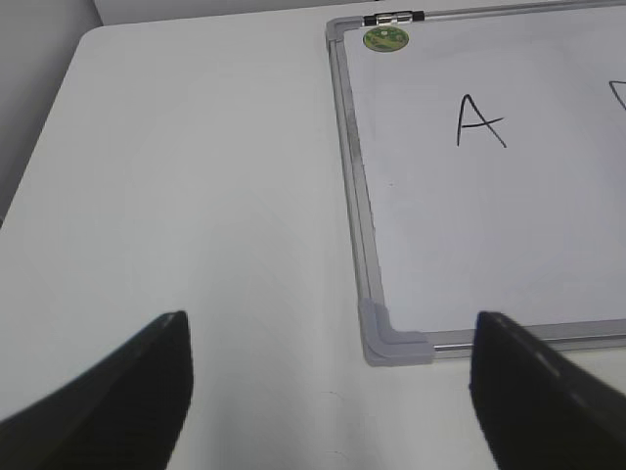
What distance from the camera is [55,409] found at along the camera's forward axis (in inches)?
3.04

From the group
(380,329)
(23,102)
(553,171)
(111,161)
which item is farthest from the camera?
(23,102)

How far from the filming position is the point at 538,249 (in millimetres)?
395

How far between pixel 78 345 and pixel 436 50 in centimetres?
48.1

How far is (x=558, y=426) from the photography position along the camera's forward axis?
0.261 feet

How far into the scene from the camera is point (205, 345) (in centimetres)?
36.6

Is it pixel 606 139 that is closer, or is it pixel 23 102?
pixel 606 139

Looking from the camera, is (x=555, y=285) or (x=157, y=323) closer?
(x=157, y=323)

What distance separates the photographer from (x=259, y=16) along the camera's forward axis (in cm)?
65.4

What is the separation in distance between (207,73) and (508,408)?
1.806 ft

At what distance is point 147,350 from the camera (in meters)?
0.10

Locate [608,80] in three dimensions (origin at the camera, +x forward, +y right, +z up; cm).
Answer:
(51.6, 31.4, 14.7)

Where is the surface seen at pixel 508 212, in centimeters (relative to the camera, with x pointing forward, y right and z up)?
(41.9, 16.9, 0.5)

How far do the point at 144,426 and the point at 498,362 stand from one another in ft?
0.24

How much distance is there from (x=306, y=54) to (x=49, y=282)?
381 mm

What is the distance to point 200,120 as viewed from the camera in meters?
0.53

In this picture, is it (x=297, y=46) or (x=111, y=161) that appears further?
(x=297, y=46)

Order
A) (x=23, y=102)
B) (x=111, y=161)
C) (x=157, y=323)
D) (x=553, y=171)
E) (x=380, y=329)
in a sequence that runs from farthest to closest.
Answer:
(x=23, y=102)
(x=111, y=161)
(x=553, y=171)
(x=380, y=329)
(x=157, y=323)

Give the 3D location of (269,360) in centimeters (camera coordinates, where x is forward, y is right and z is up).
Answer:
(35.6, -3.2, -10.4)

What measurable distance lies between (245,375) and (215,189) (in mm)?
187

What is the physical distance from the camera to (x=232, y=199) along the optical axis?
0.45 metres

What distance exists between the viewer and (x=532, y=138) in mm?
471

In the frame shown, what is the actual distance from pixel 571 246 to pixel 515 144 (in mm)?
121
